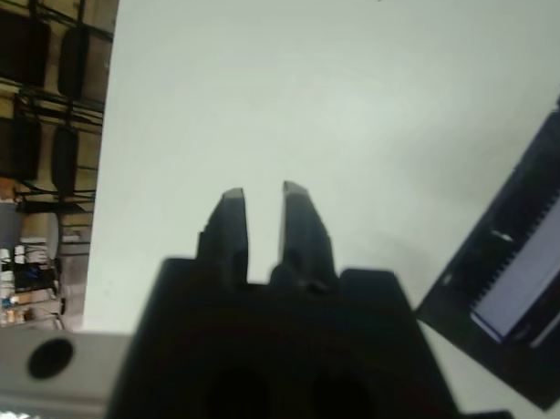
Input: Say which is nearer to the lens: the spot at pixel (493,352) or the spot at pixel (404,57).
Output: the spot at pixel (493,352)
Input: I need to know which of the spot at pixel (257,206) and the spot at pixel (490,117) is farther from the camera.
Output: the spot at pixel (257,206)
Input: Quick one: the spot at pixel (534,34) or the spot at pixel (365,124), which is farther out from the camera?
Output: the spot at pixel (365,124)
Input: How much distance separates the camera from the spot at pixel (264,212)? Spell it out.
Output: twenty-one centimetres
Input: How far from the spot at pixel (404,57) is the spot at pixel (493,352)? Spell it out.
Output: fifteen centimetres
